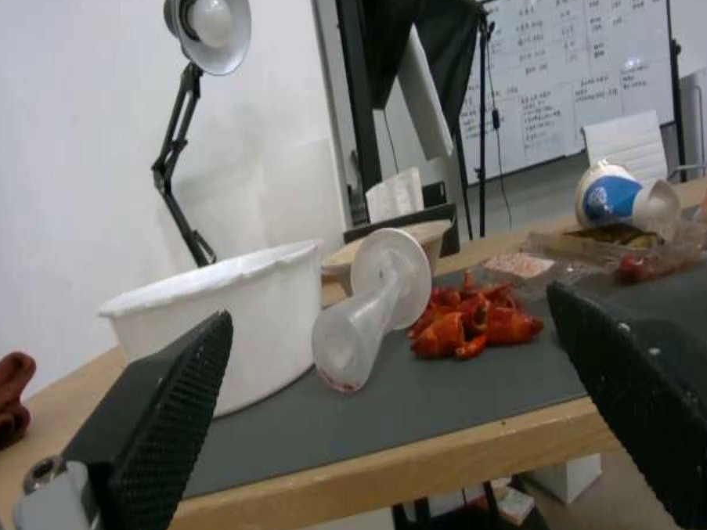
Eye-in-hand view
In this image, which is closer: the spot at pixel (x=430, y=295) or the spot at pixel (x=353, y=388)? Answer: The spot at pixel (x=353, y=388) is nearer.
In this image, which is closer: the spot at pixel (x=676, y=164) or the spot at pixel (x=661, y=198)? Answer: The spot at pixel (x=661, y=198) is nearer.
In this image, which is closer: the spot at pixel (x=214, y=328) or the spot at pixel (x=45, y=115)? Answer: The spot at pixel (x=214, y=328) is nearer.
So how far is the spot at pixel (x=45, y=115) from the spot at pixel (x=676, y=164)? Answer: Looks like 365.8 cm.
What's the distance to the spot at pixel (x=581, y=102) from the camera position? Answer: Around 261.7 cm.
